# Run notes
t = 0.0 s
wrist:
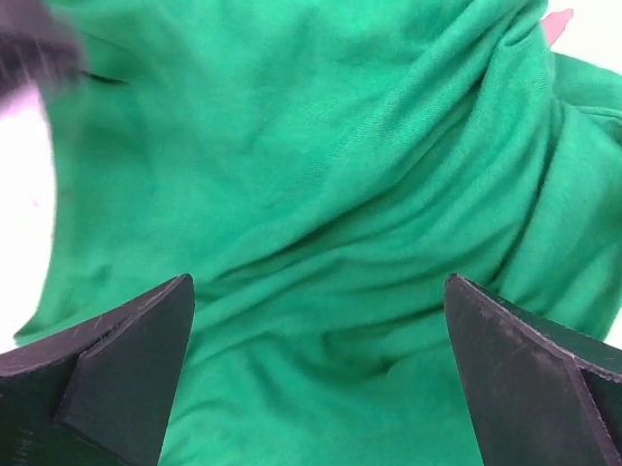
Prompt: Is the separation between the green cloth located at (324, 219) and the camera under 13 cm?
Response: no

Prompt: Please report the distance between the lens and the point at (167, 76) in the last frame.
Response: Somewhere near 19.8 cm.

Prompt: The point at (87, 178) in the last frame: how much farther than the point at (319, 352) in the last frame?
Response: Estimated 3.2 cm.

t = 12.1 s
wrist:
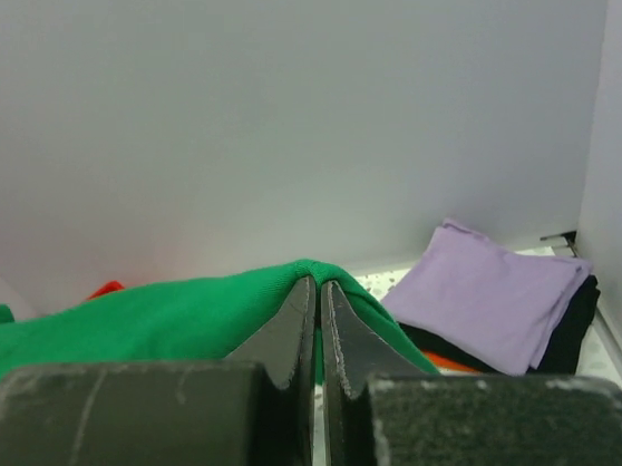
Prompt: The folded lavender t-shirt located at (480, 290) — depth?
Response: Approximately 66.2 cm.

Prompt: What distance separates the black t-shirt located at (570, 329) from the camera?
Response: I'd estimate 61.0 cm.

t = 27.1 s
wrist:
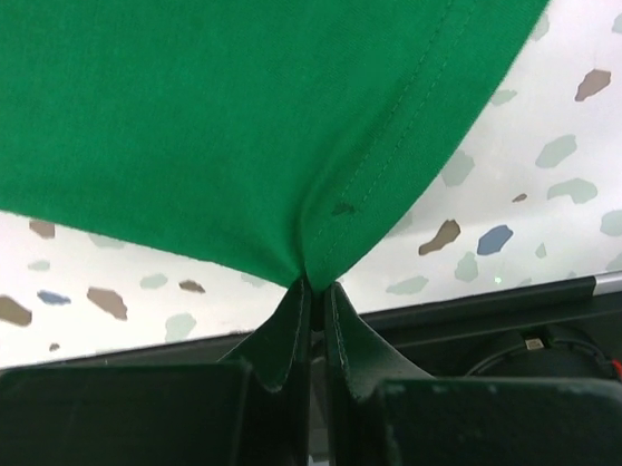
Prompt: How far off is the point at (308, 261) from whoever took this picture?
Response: 16.1 cm from the camera.

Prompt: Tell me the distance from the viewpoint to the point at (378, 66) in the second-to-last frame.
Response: I'd say 63.2 cm.

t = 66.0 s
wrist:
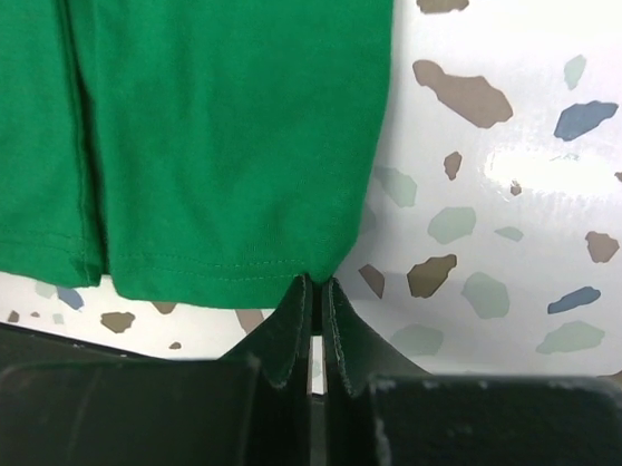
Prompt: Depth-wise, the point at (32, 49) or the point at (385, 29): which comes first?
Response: That's the point at (385, 29).

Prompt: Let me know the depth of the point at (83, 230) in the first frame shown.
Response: Looks like 22.5 cm.

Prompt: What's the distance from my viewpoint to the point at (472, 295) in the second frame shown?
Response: It's 66.0 cm away.

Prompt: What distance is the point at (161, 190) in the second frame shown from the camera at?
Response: 79.7 cm or so.

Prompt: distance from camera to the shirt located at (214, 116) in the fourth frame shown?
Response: 14.1 cm from the camera.

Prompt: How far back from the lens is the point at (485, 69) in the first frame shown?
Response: Roughly 16.2 cm.

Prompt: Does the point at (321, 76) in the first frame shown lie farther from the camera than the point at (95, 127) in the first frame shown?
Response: no

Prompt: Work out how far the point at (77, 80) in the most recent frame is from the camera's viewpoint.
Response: Roughly 15.2 cm.

